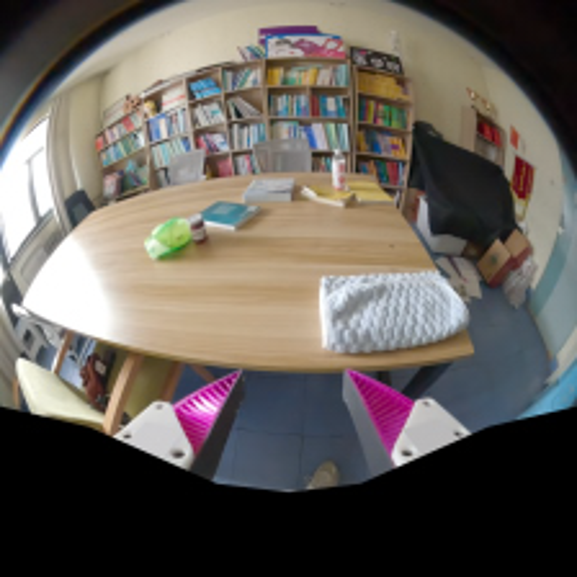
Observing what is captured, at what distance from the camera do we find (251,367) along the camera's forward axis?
0.405 meters

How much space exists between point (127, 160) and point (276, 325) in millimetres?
3073

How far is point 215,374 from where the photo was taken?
113.7cm

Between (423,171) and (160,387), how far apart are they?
2.428m

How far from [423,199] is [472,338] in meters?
1.474

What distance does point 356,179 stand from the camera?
1.116 metres

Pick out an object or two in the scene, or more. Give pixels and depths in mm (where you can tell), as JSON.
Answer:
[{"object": "dark chair", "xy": [81, 204]}, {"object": "white towel", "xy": [392, 310], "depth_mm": 429}, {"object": "blue book", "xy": [230, 217], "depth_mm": 802}, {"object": "long oval wooden table", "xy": [233, 284], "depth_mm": 564}]

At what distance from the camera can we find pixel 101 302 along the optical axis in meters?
0.541

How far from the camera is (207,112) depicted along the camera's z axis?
164.4 cm

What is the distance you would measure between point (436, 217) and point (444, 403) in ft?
5.005

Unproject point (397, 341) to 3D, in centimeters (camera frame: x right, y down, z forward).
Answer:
(20.8, 10.2, 38.7)

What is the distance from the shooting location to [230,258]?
0.646 meters

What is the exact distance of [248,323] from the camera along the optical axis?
473 millimetres

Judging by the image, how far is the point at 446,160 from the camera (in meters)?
1.510

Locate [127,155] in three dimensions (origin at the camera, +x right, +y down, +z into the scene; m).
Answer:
(-2.021, -1.654, 1.855)

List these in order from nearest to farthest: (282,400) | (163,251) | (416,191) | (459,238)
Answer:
(163,251) → (282,400) → (459,238) → (416,191)

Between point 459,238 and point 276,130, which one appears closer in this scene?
point 459,238

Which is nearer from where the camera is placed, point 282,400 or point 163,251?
point 163,251
